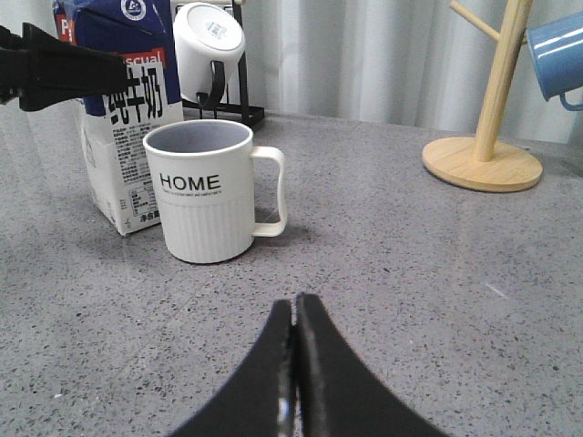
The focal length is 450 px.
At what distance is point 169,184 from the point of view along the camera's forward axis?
32.7 centimetres

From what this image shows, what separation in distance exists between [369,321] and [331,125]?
41.6 cm

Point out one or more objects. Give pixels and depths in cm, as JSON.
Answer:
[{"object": "cup", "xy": [205, 195], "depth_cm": 32.8}]

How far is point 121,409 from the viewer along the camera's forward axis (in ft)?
0.807

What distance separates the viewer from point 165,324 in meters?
0.302

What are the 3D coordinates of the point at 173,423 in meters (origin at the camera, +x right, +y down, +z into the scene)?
(-0.061, 0.114, 0.238)

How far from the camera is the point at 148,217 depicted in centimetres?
40.4

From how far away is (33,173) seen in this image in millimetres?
515

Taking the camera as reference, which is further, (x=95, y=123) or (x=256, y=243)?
(x=256, y=243)

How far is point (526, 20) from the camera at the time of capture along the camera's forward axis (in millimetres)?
444

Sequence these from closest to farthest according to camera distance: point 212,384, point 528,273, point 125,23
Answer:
1. point 212,384
2. point 125,23
3. point 528,273

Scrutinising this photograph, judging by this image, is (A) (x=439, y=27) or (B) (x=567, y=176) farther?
(A) (x=439, y=27)

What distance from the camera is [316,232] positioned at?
0.405 m

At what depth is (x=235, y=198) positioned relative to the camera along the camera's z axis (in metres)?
0.342

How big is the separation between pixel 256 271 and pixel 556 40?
34.9 centimetres

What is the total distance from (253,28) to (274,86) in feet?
0.307

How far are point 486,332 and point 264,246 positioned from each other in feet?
0.596

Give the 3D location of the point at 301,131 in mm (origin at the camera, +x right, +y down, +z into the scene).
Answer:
(18, -110, 644)
